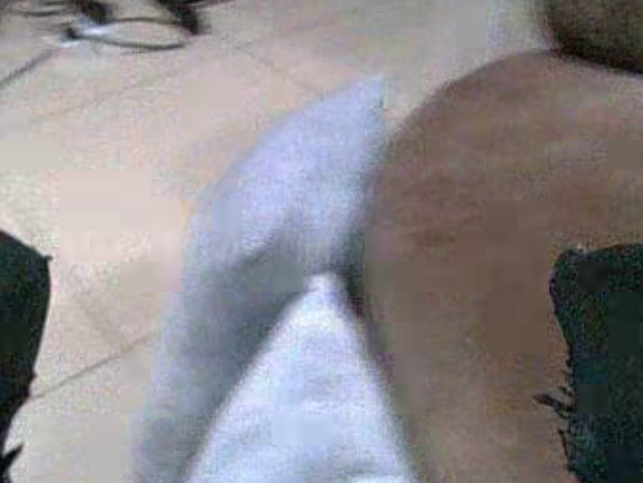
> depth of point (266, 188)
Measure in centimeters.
The camera is 51.3 centimeters from point (266, 188).
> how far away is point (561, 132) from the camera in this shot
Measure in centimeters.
The camera is 51.4 centimeters from point (561, 132).
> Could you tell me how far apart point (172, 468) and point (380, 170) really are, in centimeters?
That's roughly 30.7 centimeters.
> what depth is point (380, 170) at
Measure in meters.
Approximately 0.547 meters.
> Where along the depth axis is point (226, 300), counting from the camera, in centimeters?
It's about 50.5 centimeters away.
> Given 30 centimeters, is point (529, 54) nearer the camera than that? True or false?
false
